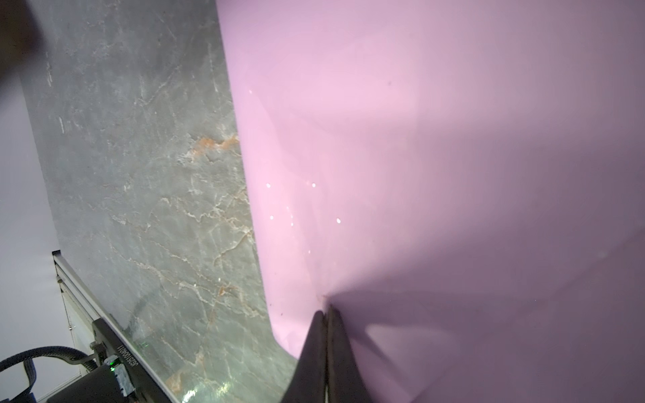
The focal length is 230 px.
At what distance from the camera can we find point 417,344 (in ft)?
0.28

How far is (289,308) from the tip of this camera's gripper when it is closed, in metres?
0.03

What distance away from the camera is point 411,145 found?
0.06 m

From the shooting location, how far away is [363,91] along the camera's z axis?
0.208 feet

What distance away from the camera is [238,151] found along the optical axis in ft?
0.38

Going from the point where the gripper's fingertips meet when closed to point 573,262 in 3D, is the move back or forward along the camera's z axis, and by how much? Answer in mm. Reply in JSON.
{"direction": "back", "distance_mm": 36}

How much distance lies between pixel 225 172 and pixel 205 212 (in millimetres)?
35

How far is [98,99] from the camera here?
19.5cm

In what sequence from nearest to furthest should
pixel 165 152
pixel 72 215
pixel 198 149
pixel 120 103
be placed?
pixel 198 149
pixel 165 152
pixel 120 103
pixel 72 215

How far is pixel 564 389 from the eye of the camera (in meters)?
0.07

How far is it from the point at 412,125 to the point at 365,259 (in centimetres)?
4.8

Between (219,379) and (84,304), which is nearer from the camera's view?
(219,379)

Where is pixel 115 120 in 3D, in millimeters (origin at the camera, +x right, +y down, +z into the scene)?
(-173, -57, 186)

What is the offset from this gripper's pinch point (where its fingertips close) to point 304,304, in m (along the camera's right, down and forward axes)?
(-0.009, -0.001, 0.014)

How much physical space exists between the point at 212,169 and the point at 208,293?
8.5 cm

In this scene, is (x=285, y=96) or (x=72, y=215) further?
(x=72, y=215)

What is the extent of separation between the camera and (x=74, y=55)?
0.676 feet

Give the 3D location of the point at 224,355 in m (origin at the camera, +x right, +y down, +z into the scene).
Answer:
(-0.072, 0.108, 0.162)

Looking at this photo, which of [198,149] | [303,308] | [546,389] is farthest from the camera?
[198,149]

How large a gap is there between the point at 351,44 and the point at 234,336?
0.17 metres

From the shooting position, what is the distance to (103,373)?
268 millimetres

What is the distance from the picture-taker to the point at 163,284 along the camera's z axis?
195 mm

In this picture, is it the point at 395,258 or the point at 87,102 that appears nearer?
the point at 395,258

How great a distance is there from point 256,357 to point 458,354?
4.58 inches

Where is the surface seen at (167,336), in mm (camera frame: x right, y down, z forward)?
(-148, 125, 212)

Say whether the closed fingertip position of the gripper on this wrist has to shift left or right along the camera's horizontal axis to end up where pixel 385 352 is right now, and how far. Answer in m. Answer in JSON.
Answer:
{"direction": "right", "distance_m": 0.025}

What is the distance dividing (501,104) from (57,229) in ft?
1.94
